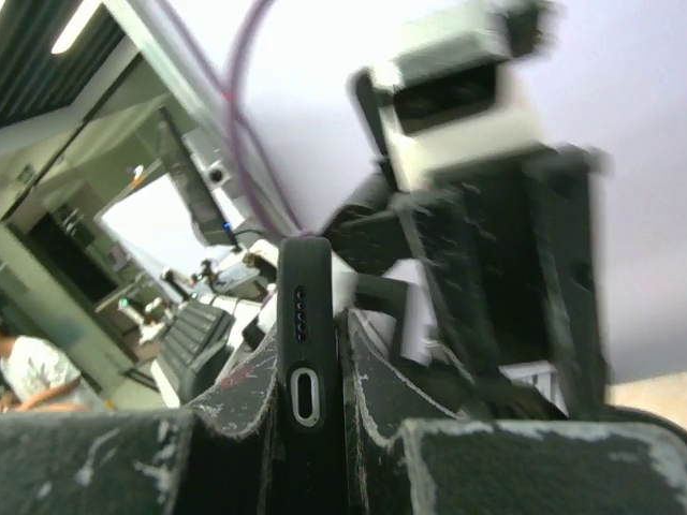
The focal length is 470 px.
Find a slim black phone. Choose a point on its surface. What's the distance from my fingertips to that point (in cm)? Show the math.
Where the fingertips would meet: pixel (320, 324), depth ≈ 14.9 cm
Slim black phone: pixel (308, 367), depth ≈ 9.6 cm
Ahead = object depth - fingertip depth = 9.6 - 14.9 = -5.3 cm
Right of the fingertips ≈ -0.1 cm
Down from the fingertips ≈ 0.2 cm
Straight-line distance = √(ahead² + right² + down²) = √((-5.3)² + (-0.1)² + 0.2²) = 5.3 cm
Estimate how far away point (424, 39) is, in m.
0.159
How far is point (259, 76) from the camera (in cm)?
67.7
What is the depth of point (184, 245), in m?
3.251
